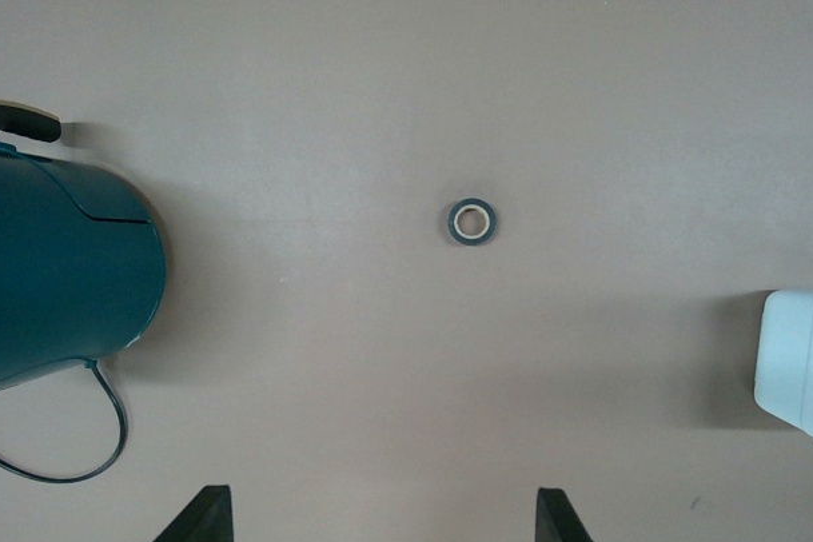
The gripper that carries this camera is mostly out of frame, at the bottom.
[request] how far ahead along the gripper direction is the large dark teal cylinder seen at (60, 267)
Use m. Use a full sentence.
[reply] The along-axis distance from the fingertips to the large dark teal cylinder seen at (60, 267) works out to 0.288 m.
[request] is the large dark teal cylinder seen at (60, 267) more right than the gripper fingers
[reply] No
